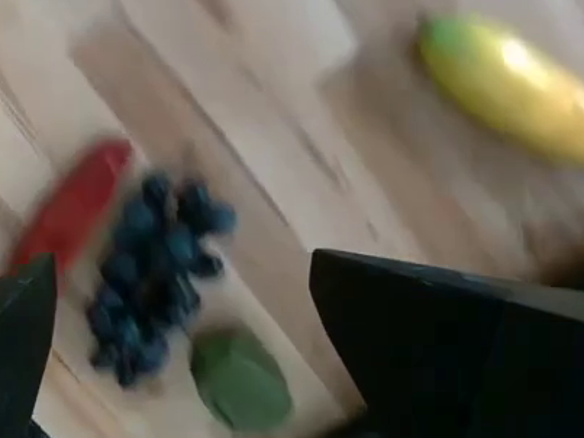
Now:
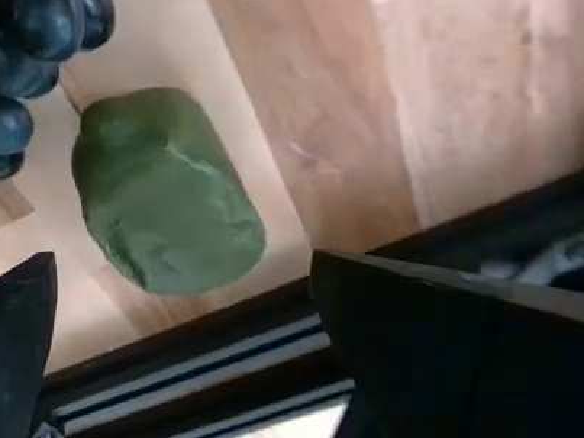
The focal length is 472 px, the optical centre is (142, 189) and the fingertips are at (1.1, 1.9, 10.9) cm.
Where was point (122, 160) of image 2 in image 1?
[214, 364]
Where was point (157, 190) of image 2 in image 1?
[232, 376]
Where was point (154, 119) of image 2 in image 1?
[224, 343]
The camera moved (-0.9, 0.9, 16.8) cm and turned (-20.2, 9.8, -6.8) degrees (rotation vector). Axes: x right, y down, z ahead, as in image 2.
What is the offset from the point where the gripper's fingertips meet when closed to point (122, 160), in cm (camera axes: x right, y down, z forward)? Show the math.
In image 1: (214, 364)
Lens distortion: small, but the shift is too small to rely on once the turn is undone
Depth by eye ≈ 13.2 cm
Right of the camera = (x - centre x) · depth / focal length = (122 - 142) · 13.2 / 472 = -0.6 cm
Down from the camera = (y - centre y) · depth / focal length = (160 - 189) · 13.2 / 472 = -0.8 cm
Offset = (right, down, depth) - fingertips = (-0.6, -0.8, 13.2) - (1.1, 1.9, 10.9) = (-1.7, -2.7, 2.3) cm
Would closing now pinch that exact spot? no
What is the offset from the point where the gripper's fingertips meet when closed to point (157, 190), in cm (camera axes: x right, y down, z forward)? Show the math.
In image 1: (232, 376)
Lens distortion: small
With the camera's turn undone = (232, 376) rotated by (20.2, -9.8, 6.8) degrees = (135, 203)
Disparity in x = 135 - 157 = -22 px
Pixels from centre = 135 - 142 = -7 px
Depth = (focal length · move right - pixels from centre · move ahead) / disparity = (472 · (-0.9) - (-7) · 16.8) / (-22) = (-424.8 - (-117.6)) / (-22) = -307.2 / (-22) = 14.0 cm
Right of the camera = (x - centre x) · depth / focal length = (157 - 142) · 14.0 / 472 = 0.4 cm
Down from the camera = (y - centre y) · depth / focal length = (190 - 189) · 14.0 / 472 = 0.0 cm
Offset = (right, down, depth) - fingertips = (0.4, 0.0, 14.0) - (1.1, 1.9, 10.9) = (-0.7, -1.9, 3.1) cm
Would closing now pinch that exact spot? no
